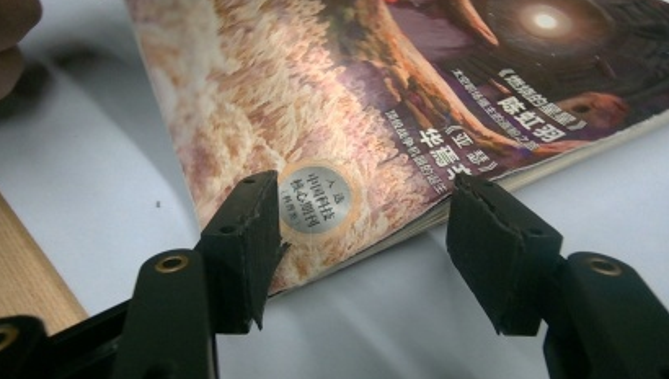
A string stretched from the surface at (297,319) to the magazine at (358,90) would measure 0.089 meters.
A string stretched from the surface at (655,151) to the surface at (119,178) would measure 0.202 meters.
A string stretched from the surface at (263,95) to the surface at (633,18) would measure 0.162 meters.
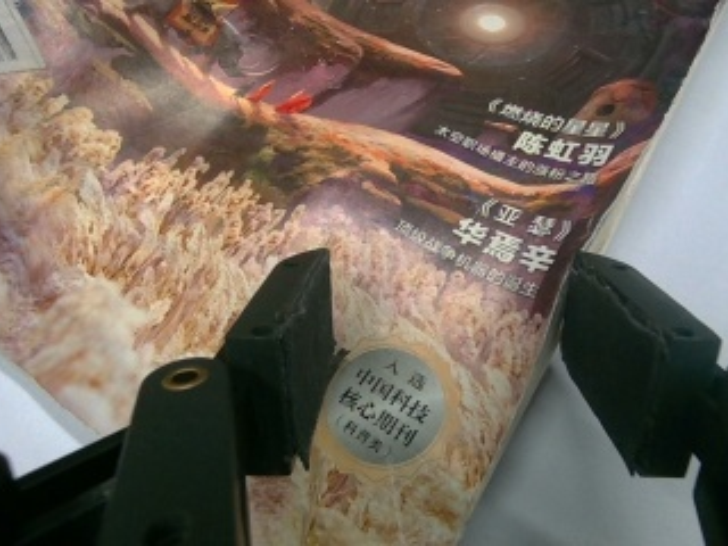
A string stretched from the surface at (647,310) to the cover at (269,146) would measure 0.110 meters.
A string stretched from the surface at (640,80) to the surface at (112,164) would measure 0.154 meters.
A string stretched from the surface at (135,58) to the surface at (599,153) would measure 0.147 meters.
